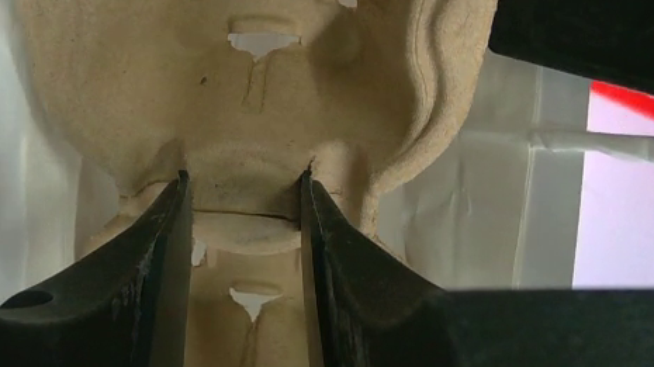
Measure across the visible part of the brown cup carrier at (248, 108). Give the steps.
True span: about 10.0 cm
Edges: (45, 108), (467, 108)
Span in pixels = 467 - 45 = 422 px
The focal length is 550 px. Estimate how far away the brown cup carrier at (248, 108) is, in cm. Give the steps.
Distance = focal length * true span / span in pixels = 550 * 10.0 / 422 = 13.0 cm
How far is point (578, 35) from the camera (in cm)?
11.9
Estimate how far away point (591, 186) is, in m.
0.609
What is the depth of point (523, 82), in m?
0.151
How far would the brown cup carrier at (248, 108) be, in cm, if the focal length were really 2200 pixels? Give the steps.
Distance = focal length * true span / span in pixels = 2200 * 10.0 / 422 = 52.1 cm
